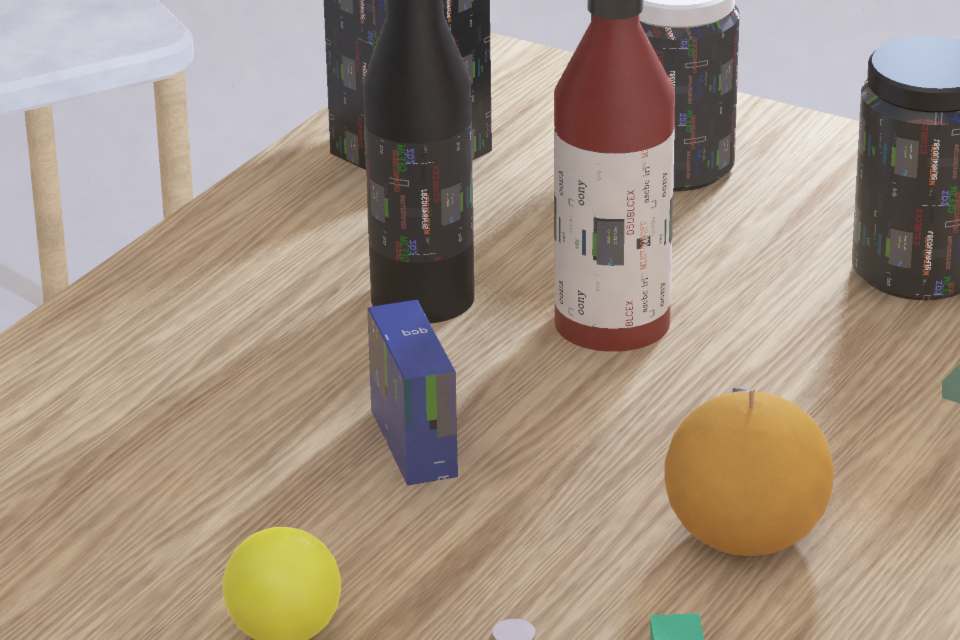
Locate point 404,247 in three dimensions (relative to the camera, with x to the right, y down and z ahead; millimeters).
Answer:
(-42, -41, 1687)

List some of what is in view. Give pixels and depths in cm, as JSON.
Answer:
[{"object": "bottle", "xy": [613, 186], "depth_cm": 162.9}]

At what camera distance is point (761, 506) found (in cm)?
146.3

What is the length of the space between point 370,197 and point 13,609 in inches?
13.52

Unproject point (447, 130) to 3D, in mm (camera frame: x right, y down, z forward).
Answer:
(-18, -104, 1655)

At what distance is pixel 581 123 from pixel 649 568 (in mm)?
259

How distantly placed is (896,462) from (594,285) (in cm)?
19.9

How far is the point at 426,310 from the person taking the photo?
5.600ft

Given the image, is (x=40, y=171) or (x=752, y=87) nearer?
(x=40, y=171)

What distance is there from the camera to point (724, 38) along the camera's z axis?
1.800 m

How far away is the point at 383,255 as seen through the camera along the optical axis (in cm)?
169.8

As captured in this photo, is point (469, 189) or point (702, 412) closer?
point (702, 412)

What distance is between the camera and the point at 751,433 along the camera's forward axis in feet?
4.816

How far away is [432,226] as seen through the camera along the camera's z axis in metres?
1.680

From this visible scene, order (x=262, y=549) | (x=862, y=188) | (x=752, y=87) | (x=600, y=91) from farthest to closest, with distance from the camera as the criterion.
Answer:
(x=752, y=87) > (x=862, y=188) > (x=600, y=91) > (x=262, y=549)

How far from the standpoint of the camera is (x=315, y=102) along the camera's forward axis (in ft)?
11.614

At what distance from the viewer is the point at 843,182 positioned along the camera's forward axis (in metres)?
1.853

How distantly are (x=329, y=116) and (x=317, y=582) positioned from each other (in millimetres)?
525
